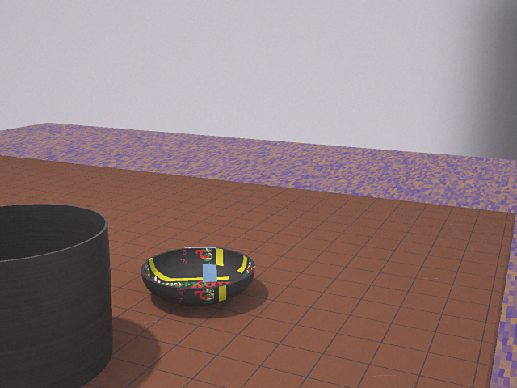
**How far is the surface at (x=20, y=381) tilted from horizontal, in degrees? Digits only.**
88

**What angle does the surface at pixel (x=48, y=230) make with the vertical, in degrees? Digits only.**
0

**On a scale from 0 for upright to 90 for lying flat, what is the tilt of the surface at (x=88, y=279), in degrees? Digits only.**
0

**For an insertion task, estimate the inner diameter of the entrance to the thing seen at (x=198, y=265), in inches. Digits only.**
3.9

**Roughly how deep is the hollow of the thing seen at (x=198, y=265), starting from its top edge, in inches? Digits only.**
0.9

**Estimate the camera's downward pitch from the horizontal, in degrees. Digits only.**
15

